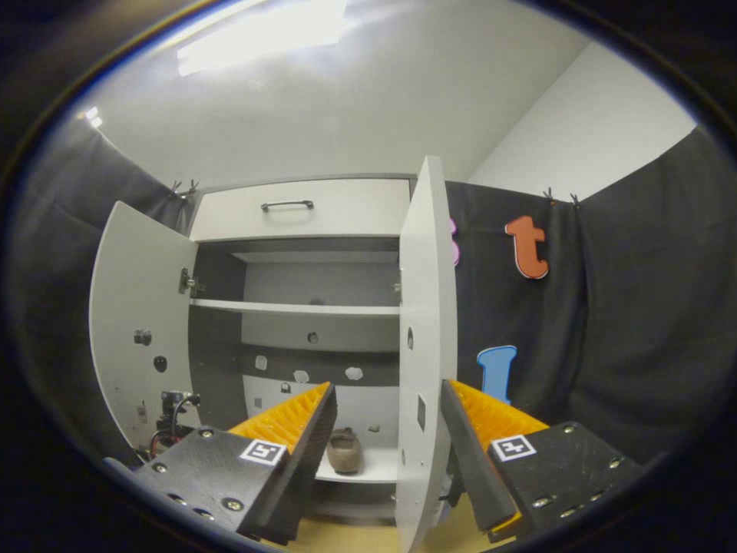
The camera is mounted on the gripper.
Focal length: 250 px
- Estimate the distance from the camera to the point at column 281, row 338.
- around 699 mm
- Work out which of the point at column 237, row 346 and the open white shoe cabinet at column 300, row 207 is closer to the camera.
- the open white shoe cabinet at column 300, row 207
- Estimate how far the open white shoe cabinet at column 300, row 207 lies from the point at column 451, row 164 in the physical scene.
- around 1842 mm
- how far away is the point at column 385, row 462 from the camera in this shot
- around 464 mm
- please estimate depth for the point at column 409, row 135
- around 1529 mm
